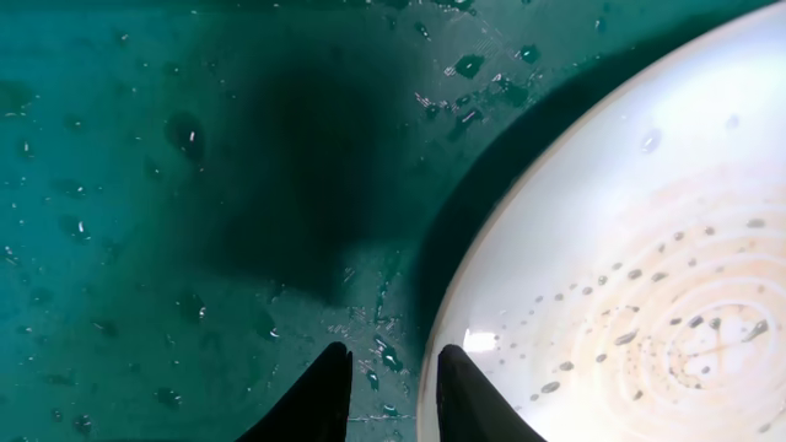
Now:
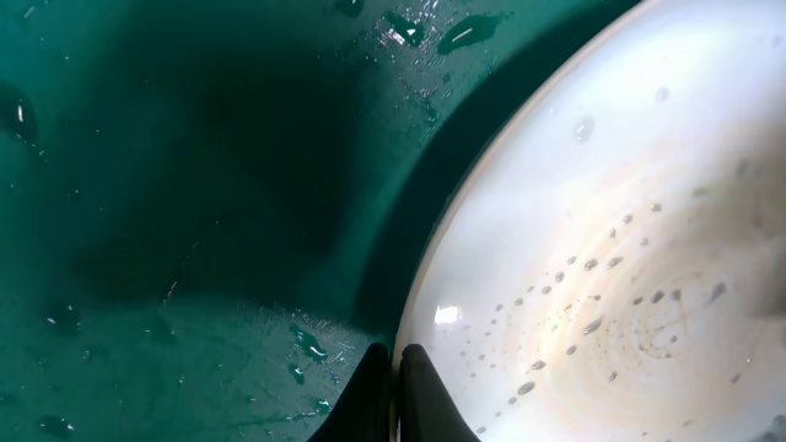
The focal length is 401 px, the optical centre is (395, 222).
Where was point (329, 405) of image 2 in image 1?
[397, 412]
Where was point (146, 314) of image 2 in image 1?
[256, 311]
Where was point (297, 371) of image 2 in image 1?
[374, 377]
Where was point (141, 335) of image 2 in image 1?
[249, 328]
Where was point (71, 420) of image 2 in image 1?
[181, 393]
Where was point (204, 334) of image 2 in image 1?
[300, 334]
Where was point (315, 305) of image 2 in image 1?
[397, 319]
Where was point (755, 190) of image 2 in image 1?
out of view
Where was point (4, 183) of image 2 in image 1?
[170, 191]
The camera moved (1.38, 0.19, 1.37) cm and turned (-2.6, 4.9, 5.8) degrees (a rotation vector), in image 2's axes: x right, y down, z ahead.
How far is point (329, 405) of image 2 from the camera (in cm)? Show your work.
Same point in image 1: (397, 412)
Lens distortion: small
Corrected for the turn = (397, 412) rotated by (2.6, -4.9, -5.8) degrees = (381, 391)
Parallax in x = 381 - 329 = 52 px
Pixels from centre = 381 - 395 = -14 px
Depth = (focal length * move right - pixels from centre * move ahead) / parallax = (401 * 1.38 - (-14) * 1.37) / 52 = (553.38 - (-19.18)) / 52 = 572.56 / 52 = 11.0 cm
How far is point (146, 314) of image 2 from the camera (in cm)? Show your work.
Same point in image 1: (256, 311)
Lens distortion: small
Corrected for the turn = (256, 311) rotated by (2.6, -4.9, -5.8) degrees = (227, 310)
Parallax in x = 227 - 146 = 81 px
Pixels from centre = 227 - 395 = -168 px
Depth = (focal length * move right - pixels from centre * move ahead) / parallax = (401 * 1.38 - (-168) * 1.37) / 81 = (553.38 - (-230.16)) / 81 = 783.54 / 81 = 9.7 cm
